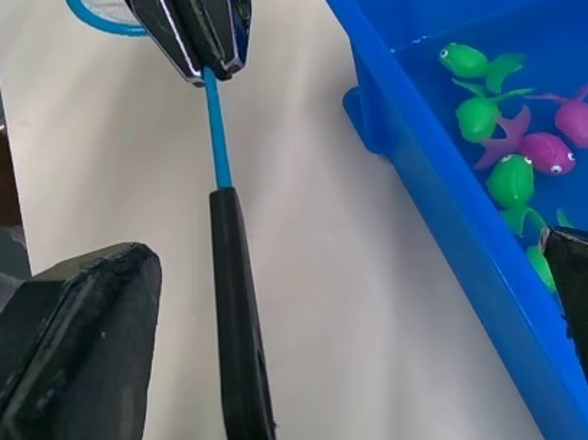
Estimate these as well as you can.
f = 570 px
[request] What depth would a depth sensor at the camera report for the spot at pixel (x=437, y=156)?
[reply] 17.7 cm.
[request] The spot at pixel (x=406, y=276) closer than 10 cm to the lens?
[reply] No.
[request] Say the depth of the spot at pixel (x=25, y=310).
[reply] 6.6 cm.
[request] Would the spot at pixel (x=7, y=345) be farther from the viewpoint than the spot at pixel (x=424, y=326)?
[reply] No.
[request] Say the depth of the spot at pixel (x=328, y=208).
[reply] 26.7 cm.
